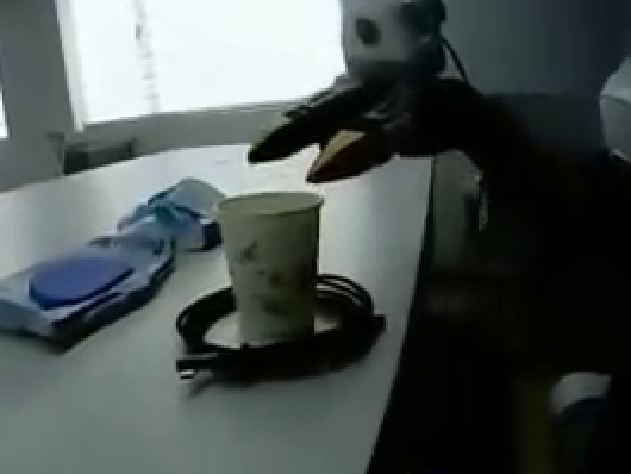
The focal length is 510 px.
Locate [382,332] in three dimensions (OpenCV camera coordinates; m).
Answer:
(0.045, 0.060, 0.325)

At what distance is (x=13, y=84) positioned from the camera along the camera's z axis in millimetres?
2915

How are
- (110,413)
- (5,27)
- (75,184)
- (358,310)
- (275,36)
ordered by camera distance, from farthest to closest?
(5,27) > (275,36) > (75,184) > (358,310) > (110,413)

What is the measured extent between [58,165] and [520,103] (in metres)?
2.128

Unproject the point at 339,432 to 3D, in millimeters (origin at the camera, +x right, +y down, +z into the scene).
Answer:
(15, 88, 223)

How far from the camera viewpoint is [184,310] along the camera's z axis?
1.104 feet

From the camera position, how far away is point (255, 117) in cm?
262.9

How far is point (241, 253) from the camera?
0.296 meters

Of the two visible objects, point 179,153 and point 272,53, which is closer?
point 179,153

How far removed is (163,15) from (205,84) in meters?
0.489

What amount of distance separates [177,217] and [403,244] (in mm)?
240

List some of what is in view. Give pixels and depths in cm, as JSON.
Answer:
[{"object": "cup", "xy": [272, 265], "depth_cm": 29.4}]

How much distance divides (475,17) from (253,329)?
2335mm

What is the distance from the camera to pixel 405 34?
0.363m

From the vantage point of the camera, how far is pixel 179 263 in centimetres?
48.8

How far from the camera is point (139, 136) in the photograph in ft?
9.312

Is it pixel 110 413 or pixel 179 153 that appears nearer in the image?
pixel 110 413

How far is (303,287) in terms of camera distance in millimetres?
308
